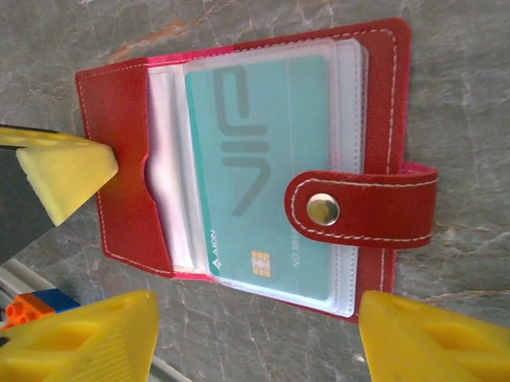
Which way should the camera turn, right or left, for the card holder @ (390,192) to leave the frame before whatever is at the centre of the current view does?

left

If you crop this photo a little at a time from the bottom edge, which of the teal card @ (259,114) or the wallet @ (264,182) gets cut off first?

the wallet

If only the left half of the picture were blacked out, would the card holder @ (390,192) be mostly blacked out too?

no

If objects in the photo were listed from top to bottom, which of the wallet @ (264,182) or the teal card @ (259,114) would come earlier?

the teal card

